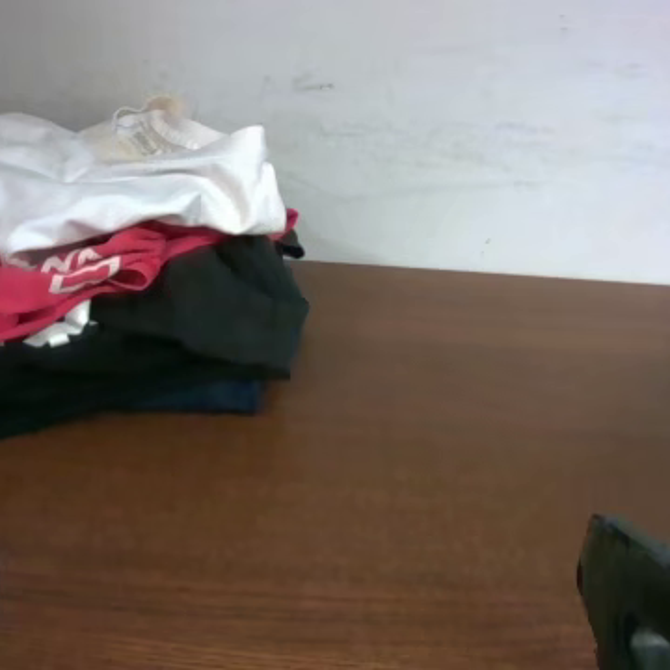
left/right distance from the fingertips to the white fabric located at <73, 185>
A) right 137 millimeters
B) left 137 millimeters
B)
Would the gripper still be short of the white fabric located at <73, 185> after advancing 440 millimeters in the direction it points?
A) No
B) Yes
A)
